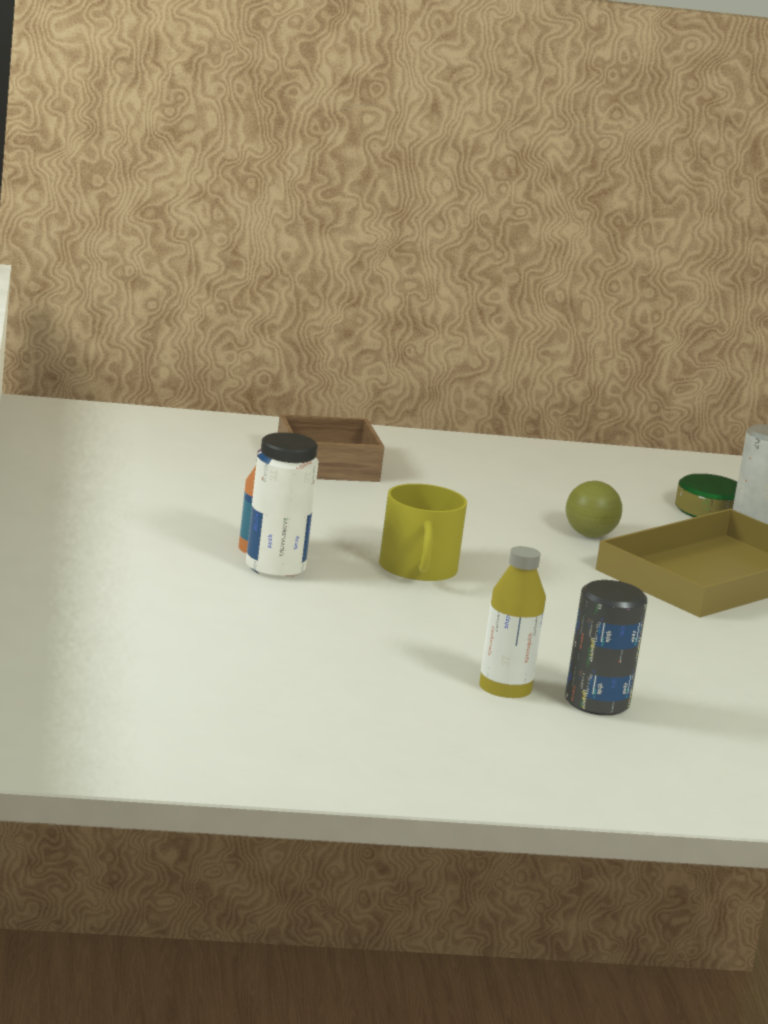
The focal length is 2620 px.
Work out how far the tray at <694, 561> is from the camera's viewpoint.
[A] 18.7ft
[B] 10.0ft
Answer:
B
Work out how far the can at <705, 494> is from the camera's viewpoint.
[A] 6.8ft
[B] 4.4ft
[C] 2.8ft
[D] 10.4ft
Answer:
D
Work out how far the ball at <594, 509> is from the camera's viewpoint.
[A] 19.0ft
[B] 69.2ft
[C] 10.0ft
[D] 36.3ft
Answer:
C
